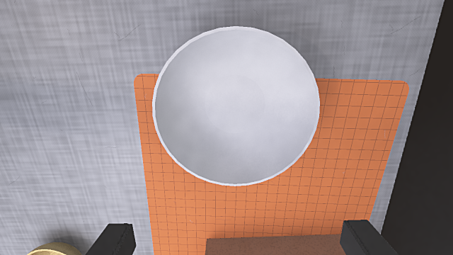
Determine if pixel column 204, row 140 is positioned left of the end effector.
Yep.
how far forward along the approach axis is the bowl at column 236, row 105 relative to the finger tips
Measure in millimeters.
215 millimeters.
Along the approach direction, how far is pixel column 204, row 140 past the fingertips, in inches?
8.3 inches.
